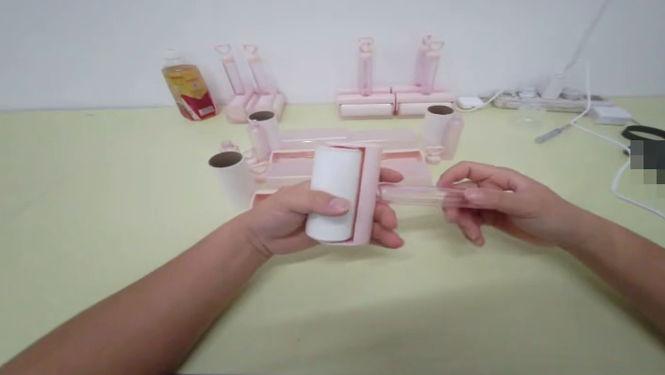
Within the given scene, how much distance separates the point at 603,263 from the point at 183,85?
2.339ft

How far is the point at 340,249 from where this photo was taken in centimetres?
35.9

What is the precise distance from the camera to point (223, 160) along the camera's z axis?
36.4 cm

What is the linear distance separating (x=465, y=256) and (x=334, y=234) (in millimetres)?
171

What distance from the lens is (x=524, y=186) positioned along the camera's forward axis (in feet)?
0.908

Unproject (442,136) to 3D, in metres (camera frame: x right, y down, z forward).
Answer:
(0.173, -0.105, 0.463)

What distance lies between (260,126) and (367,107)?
0.251 m

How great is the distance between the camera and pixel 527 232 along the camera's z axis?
28.5cm

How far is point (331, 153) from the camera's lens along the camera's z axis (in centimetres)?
24.9

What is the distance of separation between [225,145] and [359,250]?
237mm

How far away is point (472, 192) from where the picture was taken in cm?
26.4

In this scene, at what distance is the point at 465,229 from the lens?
29.4cm

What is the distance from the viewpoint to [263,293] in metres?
0.332

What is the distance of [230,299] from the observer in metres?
0.302

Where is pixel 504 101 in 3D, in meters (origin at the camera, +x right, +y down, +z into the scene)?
(0.374, -0.243, 0.616)

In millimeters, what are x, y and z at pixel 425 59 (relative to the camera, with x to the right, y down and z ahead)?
(178, -321, 527)

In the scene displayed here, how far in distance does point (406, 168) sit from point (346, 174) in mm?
267
